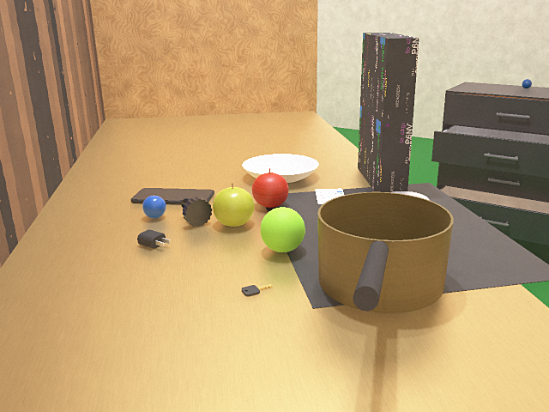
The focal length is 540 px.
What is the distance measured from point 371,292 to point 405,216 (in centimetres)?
33.1

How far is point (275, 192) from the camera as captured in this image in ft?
3.086

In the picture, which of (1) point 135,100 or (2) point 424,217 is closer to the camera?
(2) point 424,217

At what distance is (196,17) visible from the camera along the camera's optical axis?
1.694 metres

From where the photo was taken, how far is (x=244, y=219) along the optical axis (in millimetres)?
874

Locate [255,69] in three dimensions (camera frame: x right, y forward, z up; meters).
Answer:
(-0.063, 1.776, 0.450)

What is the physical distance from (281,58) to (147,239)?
112.1cm

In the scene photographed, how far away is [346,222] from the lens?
0.760 meters

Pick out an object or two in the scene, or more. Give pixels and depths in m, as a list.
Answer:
- key (254, 289): 0.691 m
- phone (171, 195): 1.025 m
- pot (406, 259): 0.609 m

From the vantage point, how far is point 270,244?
772 millimetres

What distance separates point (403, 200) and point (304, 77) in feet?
3.764

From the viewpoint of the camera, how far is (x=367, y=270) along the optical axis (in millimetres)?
489

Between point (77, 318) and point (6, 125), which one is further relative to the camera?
point (6, 125)

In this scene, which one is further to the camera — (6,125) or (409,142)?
(409,142)

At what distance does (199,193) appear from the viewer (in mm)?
1032

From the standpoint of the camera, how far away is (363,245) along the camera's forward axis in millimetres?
612

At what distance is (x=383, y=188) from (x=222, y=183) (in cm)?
33.1

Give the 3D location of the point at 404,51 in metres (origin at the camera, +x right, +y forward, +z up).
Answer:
(0.225, 0.922, 0.267)
